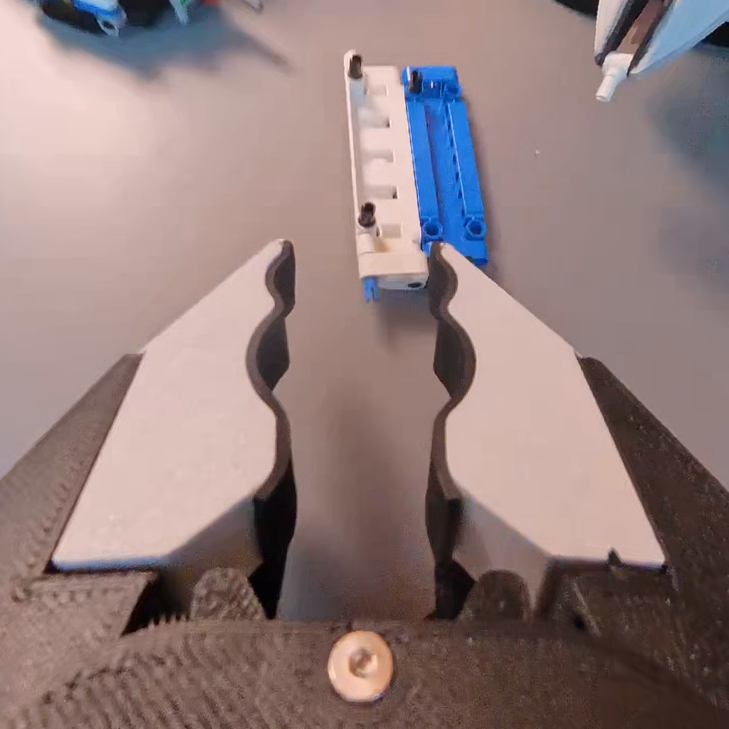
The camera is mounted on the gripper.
1. which one is more distant pixel (x=581, y=228) or pixel (x=621, y=529)
Return JSON.
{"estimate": "pixel (x=581, y=228)"}
2. Guess how far pixel (x=144, y=510) is from the lens. (in centimetres) Return JSON.
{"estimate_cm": 7.1}
3. is pixel (x=65, y=663) closer than 9 cm to the camera
Return JSON.
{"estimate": true}
4. depth from camera for pixel (x=272, y=400)
(in centimetres) Return JSON.
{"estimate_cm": 9.1}
5. So which is further, pixel (x=577, y=18) or pixel (x=342, y=433)? Return JSON.
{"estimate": "pixel (x=577, y=18)"}
